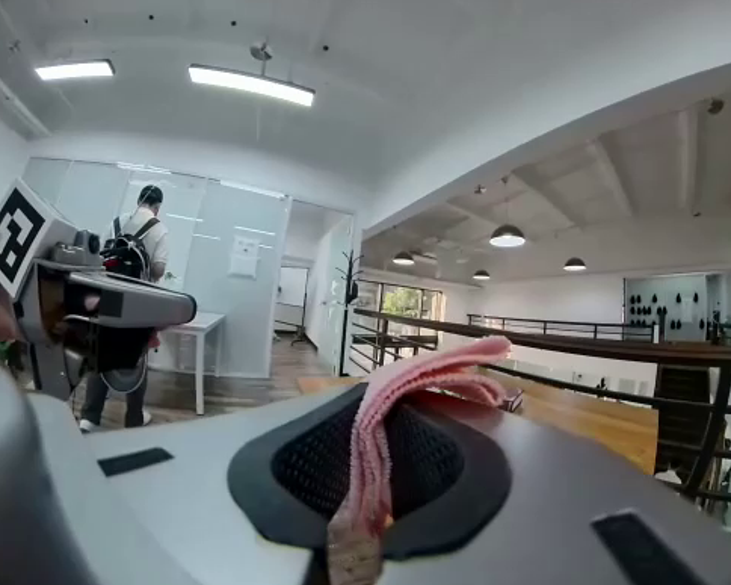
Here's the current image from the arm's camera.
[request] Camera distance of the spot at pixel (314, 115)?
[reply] 2.49 m
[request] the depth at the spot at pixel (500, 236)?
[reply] 2.68 m
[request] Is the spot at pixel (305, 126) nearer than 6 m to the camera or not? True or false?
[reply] True
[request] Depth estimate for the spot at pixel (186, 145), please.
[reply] 2.04 m
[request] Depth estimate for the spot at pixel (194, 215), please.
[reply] 2.22 m
